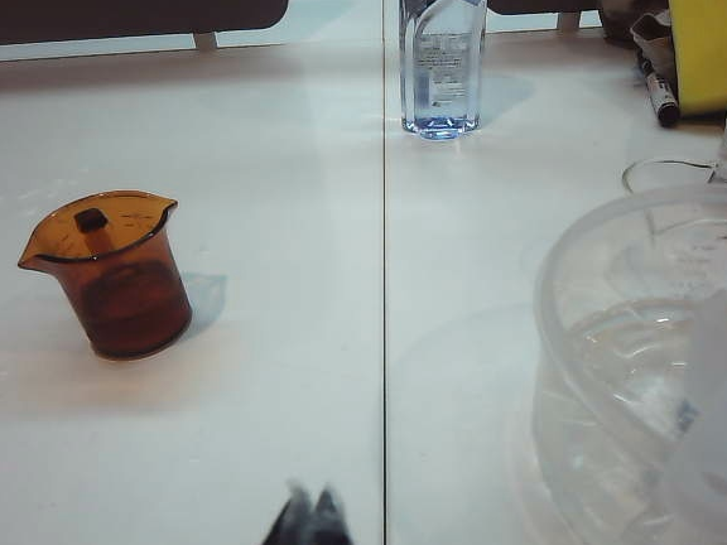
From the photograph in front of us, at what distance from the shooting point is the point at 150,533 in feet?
0.686

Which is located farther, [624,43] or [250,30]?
[250,30]

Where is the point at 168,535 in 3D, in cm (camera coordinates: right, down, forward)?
(-7.0, 9.5, 20.8)

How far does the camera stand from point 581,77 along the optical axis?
0.521 meters

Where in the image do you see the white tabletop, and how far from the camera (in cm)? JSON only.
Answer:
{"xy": [274, 392], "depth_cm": 25.7}

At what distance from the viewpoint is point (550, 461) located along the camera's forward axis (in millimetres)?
219

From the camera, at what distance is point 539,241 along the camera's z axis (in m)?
0.333

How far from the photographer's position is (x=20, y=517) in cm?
21.7

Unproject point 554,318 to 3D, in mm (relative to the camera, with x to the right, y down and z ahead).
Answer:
(92, 22, 276)

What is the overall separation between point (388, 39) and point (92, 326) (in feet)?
1.613

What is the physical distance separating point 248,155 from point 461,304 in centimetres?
22.8

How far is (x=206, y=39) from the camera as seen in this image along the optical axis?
0.642 metres

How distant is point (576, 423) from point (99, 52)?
0.664 meters

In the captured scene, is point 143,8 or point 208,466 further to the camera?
point 143,8

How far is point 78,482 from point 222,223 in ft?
0.601

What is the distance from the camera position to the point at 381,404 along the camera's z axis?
0.812ft

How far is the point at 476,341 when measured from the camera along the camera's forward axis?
273 mm

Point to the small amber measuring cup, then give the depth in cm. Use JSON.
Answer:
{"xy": [116, 280], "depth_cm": 25.4}

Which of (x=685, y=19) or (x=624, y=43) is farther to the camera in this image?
(x=624, y=43)
